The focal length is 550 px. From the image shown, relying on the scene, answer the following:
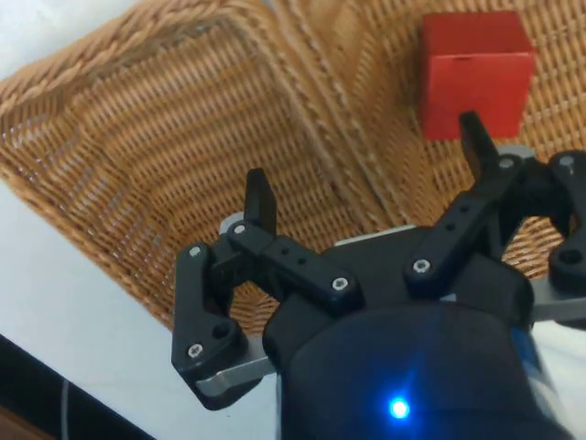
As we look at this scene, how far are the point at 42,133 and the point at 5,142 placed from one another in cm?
2.4

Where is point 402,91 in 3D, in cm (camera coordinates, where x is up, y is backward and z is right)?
(8.5, -34.2, 6.6)

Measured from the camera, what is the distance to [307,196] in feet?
1.34

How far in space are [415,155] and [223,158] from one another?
130 millimetres

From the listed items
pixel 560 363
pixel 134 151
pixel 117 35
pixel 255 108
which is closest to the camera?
pixel 117 35

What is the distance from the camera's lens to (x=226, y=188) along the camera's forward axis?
0.41 meters

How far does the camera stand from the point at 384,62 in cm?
32.8

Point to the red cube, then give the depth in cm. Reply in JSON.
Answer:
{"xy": [474, 71], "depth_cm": 27.6}

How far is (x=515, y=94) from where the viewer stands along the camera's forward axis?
28.3 cm

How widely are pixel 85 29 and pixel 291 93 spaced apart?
140mm

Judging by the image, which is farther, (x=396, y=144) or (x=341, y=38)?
(x=396, y=144)

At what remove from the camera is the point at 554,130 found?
35.7 cm

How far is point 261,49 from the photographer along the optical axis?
0.28 m

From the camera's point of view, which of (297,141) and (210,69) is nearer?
(210,69)

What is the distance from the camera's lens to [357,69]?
30.0cm

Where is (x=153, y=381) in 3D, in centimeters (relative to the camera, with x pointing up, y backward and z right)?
(-16.9, -62.5, -15.8)

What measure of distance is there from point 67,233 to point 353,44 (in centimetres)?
22.0

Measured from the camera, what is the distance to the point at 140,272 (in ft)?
1.35
